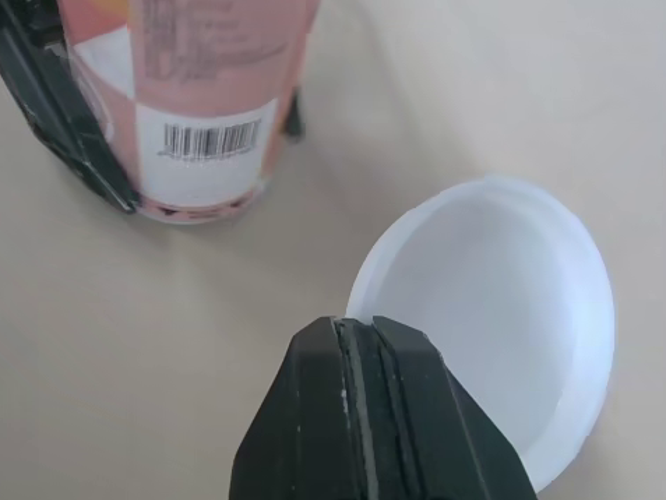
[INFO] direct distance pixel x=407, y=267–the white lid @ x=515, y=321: 1.3 inches.
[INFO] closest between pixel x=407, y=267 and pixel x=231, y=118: Pixel x=407, y=267.
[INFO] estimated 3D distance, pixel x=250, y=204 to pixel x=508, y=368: 3.9 inches.
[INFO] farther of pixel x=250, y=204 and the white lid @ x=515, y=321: Pixel x=250, y=204.
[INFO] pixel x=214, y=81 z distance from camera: 5.2 inches.
